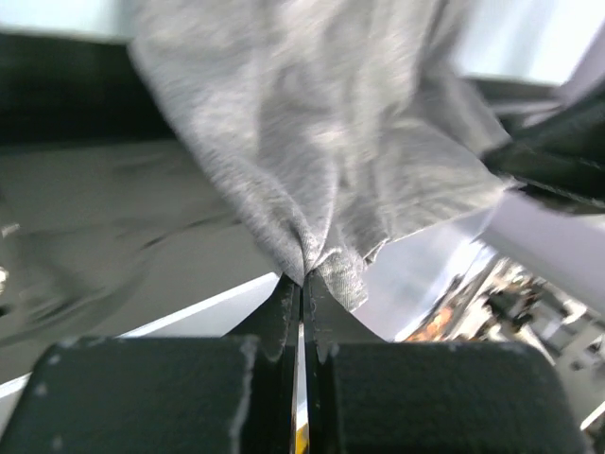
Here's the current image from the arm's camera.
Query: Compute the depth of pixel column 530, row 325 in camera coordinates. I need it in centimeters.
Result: Approx. 129.4 centimeters
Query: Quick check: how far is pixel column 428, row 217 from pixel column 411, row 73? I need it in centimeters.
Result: Approx. 10.5 centimeters
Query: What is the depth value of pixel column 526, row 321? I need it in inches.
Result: Approx. 51.7 inches
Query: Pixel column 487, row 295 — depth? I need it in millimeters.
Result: Approx. 1451 millimeters
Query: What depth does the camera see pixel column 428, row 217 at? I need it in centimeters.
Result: Approx. 24.5 centimeters
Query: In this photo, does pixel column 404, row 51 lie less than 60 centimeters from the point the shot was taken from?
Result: Yep
